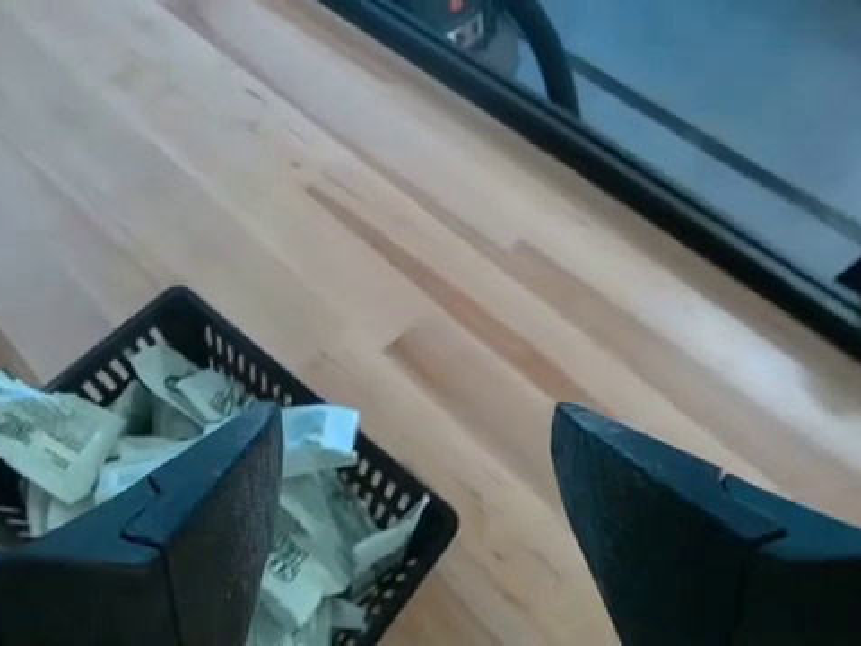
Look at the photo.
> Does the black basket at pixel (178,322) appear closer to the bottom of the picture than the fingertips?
No
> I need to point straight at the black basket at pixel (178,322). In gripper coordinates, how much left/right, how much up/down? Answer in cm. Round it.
Left by 10 cm, then down by 3 cm
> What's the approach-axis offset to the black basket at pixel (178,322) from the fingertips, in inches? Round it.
6 in
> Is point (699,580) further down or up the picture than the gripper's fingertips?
Down
